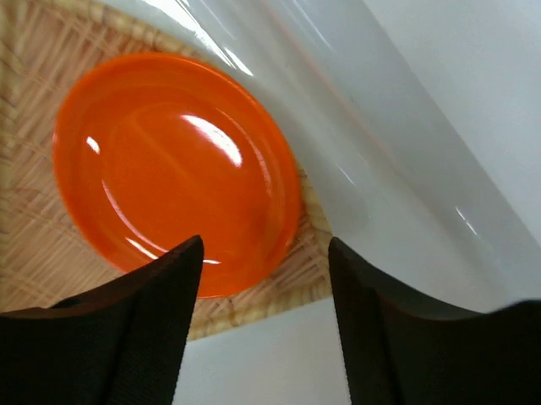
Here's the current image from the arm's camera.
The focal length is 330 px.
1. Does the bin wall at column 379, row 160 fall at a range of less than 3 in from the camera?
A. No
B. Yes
A.
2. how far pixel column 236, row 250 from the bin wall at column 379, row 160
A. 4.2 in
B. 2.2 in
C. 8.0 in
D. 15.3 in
A.
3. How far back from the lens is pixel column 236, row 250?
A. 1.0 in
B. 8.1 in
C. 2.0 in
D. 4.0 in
B.
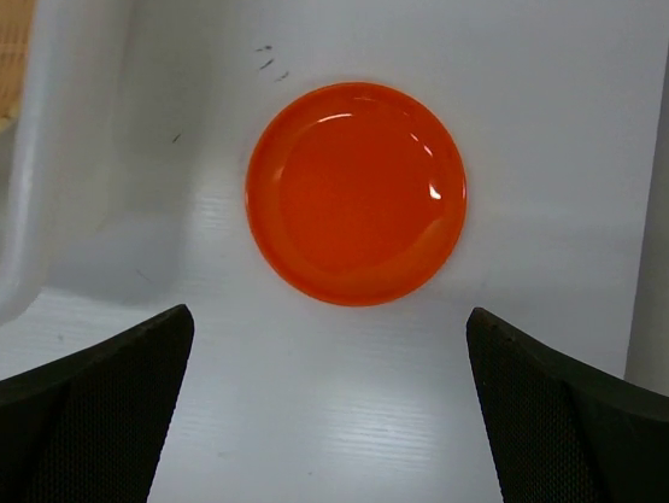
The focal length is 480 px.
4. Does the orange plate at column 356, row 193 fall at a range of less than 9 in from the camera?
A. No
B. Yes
A.
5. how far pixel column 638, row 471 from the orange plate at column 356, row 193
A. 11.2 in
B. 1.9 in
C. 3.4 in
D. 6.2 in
A.
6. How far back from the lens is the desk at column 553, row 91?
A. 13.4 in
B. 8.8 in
A.
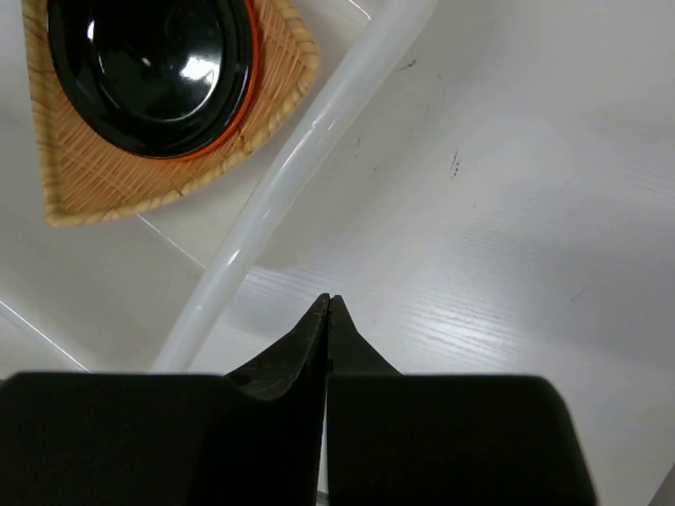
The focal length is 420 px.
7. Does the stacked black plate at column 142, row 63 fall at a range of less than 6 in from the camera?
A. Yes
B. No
B.
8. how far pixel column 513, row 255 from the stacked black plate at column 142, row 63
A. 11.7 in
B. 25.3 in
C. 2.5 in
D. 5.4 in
A.
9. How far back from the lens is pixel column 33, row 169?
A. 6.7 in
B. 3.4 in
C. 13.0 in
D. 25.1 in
C.
